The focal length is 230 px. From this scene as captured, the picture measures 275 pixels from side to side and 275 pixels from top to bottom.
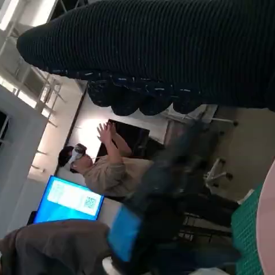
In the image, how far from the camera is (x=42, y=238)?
735mm

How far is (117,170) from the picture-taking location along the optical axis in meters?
1.364

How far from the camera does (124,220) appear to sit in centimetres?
21.2

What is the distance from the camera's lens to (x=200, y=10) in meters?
0.085

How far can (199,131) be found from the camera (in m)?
0.217

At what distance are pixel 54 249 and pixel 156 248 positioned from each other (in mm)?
626

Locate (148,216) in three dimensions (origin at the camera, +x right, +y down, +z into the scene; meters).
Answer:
(0.009, 0.070, 0.204)

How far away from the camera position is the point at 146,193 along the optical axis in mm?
206

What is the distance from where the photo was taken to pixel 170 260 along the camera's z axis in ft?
0.693

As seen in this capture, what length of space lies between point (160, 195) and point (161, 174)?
18 mm

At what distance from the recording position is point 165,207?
0.699ft

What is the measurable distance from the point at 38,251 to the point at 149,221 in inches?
26.98

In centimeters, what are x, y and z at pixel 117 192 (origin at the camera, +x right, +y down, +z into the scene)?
(-12.5, 34.6, 144.1)
